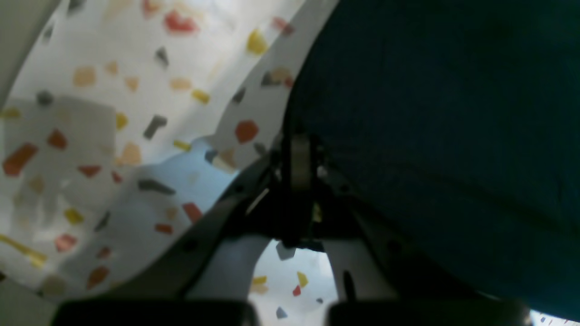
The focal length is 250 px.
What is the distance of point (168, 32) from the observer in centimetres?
12.8

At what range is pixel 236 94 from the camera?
14.2 centimetres

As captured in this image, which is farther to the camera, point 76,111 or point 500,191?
point 500,191

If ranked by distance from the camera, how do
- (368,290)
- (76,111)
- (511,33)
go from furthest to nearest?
(511,33) → (76,111) → (368,290)

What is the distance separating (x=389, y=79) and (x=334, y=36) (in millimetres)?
43

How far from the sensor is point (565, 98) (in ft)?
0.553

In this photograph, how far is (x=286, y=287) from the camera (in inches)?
6.65

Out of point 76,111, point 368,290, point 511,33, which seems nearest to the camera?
point 368,290

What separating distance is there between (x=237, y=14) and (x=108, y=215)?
0.434 feet

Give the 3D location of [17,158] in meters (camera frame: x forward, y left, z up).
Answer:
(0.120, 0.138, 0.003)

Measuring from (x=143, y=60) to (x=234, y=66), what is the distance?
46mm

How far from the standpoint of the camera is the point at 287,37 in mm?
143

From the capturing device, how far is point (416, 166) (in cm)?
16.2

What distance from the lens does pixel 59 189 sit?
128 millimetres

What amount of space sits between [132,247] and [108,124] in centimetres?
7.0

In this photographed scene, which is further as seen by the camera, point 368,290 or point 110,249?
point 110,249

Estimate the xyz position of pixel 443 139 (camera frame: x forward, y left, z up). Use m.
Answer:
(0.164, -0.099, 0.017)

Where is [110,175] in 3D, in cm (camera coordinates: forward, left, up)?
(13.4, 10.1, -0.5)

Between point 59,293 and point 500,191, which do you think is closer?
point 59,293

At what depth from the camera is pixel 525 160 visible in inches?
6.77

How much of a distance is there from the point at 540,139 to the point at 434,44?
0.106 m

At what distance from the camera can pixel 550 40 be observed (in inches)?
6.39

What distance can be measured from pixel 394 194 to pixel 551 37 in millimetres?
151
